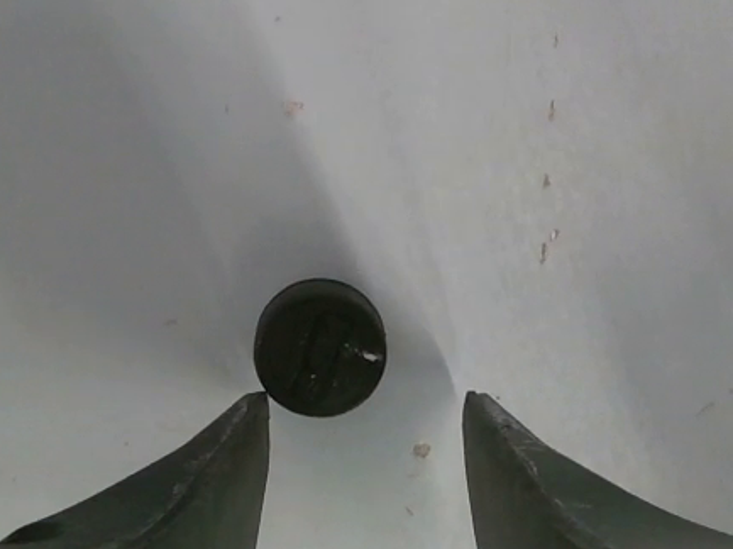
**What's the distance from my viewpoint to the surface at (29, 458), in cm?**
15.6

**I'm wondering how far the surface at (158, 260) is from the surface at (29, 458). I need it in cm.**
5.9

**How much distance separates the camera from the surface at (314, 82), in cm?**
14.4

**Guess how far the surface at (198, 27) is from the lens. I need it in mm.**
141

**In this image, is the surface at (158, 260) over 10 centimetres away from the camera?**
yes

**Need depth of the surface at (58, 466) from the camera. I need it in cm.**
15.7

